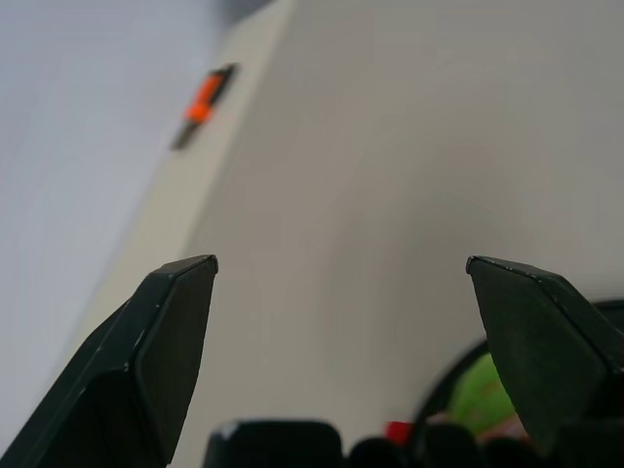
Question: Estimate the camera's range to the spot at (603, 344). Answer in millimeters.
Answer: 60 millimeters

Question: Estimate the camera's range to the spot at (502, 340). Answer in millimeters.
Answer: 86 millimeters

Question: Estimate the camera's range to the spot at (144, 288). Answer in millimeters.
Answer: 72 millimeters

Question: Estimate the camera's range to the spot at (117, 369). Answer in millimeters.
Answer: 57 millimeters

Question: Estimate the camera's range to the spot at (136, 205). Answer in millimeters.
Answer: 569 millimeters

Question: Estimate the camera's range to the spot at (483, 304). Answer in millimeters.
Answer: 96 millimeters

